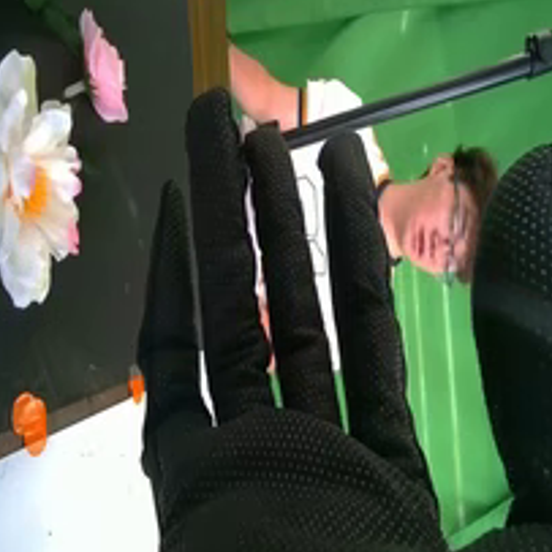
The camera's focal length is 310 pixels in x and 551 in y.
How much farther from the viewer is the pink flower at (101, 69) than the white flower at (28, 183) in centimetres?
5.2 cm.
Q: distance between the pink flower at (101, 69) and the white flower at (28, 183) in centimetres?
7.3 cm.
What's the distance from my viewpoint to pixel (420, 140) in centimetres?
99.9 cm.
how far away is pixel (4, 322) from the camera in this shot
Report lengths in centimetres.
15.5 cm.
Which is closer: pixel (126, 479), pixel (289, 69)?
Pixel (126, 479).
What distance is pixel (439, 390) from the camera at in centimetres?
99.8 cm.
